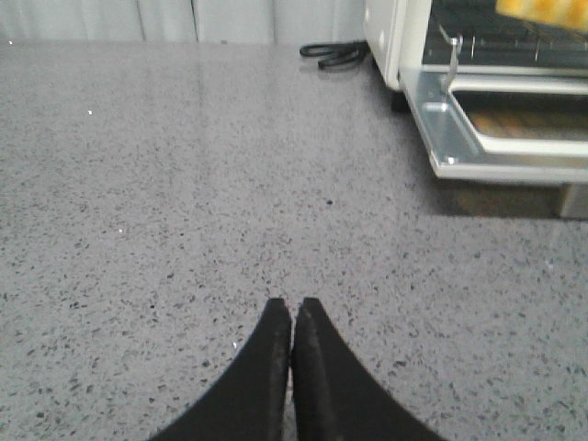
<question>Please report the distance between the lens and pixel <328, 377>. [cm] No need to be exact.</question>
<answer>7 cm</answer>
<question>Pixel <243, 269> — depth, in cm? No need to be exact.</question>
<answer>21 cm</answer>
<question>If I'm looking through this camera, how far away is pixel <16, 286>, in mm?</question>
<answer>205 mm</answer>
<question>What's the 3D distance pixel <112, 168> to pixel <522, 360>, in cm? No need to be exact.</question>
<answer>26 cm</answer>
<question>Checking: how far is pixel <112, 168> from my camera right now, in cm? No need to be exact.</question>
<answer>30 cm</answer>
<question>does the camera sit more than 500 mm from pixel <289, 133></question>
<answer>no</answer>
